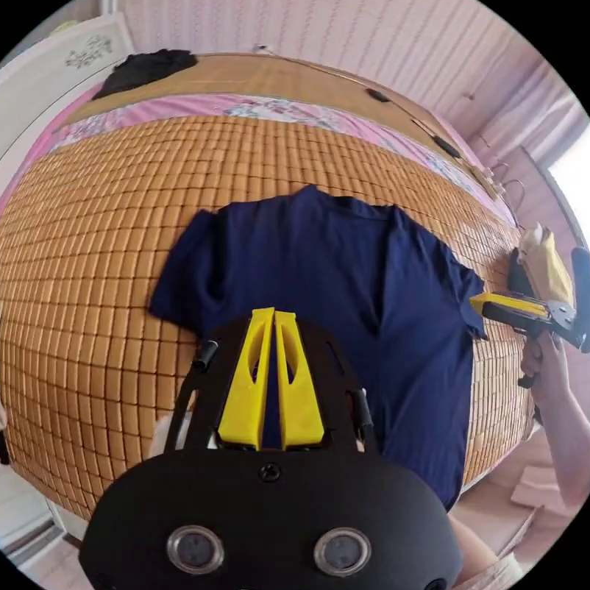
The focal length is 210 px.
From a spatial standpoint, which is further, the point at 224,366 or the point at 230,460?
the point at 224,366

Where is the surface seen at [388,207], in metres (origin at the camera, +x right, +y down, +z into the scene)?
(0.169, -0.157, 0.337)

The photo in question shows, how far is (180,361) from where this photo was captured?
186mm

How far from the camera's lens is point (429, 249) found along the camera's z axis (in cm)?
33.0

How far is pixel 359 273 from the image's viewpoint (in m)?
0.278

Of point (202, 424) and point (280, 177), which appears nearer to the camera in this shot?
point (202, 424)

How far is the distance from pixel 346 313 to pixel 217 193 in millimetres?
241

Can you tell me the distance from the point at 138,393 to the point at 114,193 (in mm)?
301

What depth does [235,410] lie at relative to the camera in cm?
6.2

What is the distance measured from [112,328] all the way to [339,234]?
317 millimetres

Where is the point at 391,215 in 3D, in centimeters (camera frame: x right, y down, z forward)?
(16.9, -13.8, 32.9)

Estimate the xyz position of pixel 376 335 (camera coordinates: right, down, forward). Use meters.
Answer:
(0.106, 0.050, 0.256)

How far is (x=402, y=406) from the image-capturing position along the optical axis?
232mm

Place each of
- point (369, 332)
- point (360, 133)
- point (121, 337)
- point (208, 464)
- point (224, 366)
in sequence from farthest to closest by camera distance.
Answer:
point (360, 133) > point (369, 332) > point (121, 337) > point (224, 366) > point (208, 464)

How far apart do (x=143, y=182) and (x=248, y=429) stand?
0.363m

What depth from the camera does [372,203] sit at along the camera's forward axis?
1.090 feet

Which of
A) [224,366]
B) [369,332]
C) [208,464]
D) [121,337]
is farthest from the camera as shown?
[369,332]

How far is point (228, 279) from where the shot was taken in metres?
0.225

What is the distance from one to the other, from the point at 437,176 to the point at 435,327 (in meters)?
0.477

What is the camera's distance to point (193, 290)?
0.693ft

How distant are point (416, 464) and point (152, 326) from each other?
397mm

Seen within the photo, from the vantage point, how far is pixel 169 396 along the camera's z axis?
0.559 ft

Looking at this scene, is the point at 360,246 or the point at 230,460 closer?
the point at 230,460
